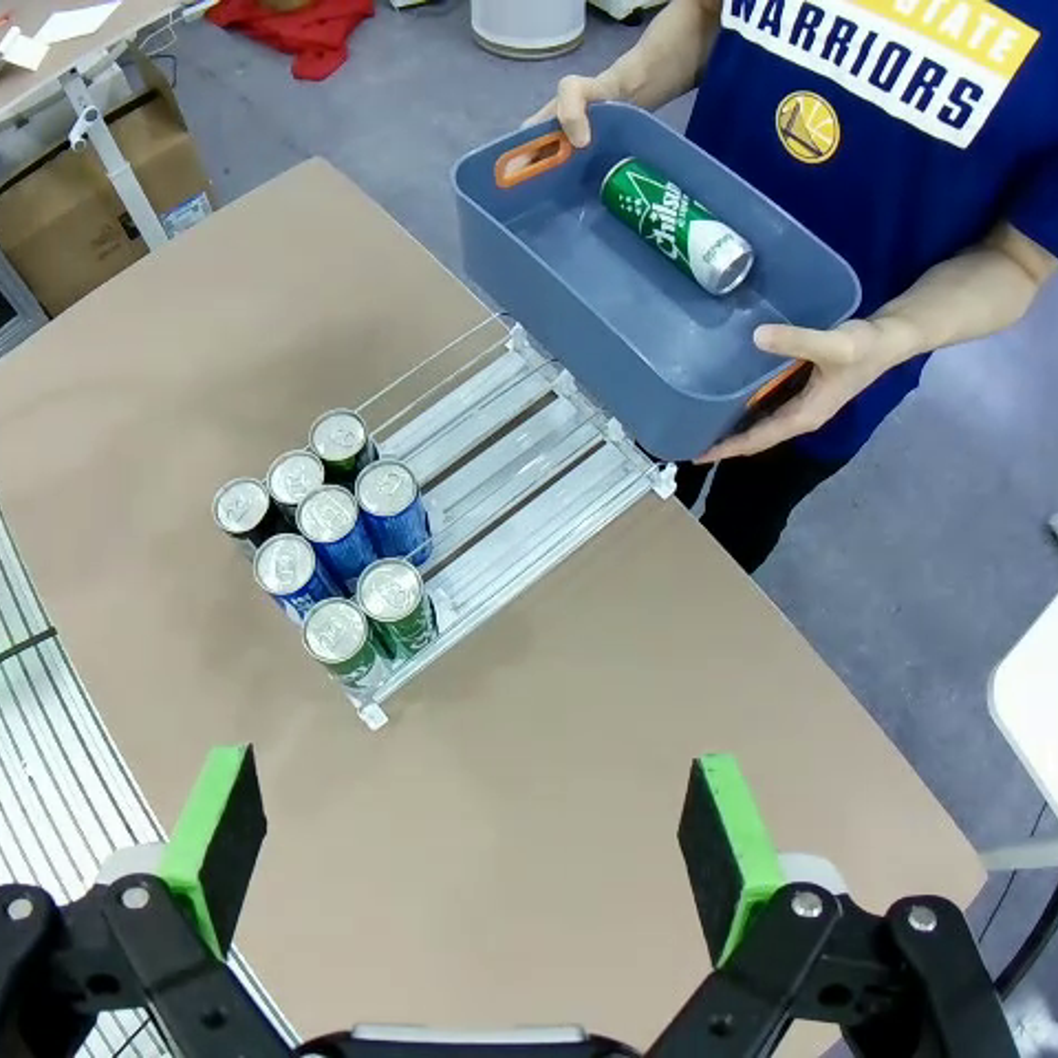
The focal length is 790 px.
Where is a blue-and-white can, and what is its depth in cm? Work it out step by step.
Location: (389, 494)
Edge pixels: (365, 521), (422, 505)
Span in the image = √((422 - 365)² + (521 - 505)²) = 59 px
Physical span ≈ 4.9 cm
Distance from the camera = focal length · physical span / span in the image = 790 · 4.9 / 59 = 65.6 cm
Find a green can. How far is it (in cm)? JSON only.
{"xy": [649, 203], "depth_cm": 59.5}
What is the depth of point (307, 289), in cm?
91.1
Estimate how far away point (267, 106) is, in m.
2.325
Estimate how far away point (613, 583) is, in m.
0.746
